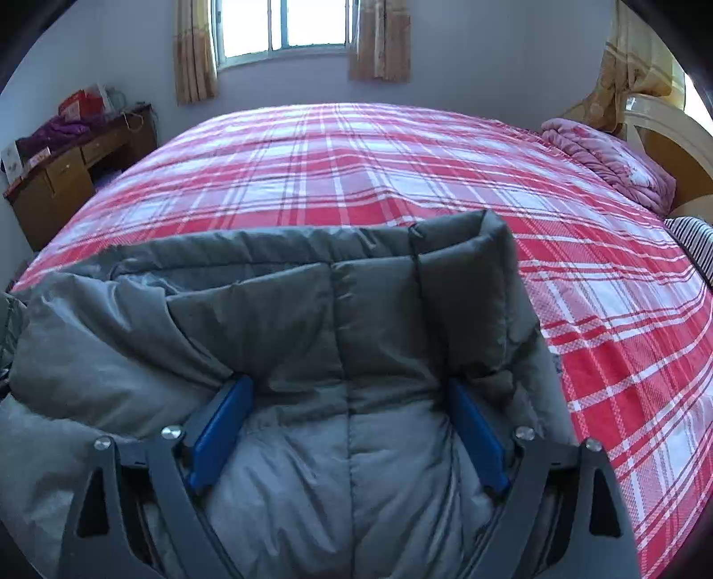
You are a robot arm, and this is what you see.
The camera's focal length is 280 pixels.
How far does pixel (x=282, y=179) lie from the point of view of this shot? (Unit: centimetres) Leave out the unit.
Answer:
29.8
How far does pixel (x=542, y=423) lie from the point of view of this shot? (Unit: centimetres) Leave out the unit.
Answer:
8.1
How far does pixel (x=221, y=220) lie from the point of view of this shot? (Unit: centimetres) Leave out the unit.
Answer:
23.9
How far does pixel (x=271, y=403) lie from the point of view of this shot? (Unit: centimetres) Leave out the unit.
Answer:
10.7
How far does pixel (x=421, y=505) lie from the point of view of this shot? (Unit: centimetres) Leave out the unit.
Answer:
7.5
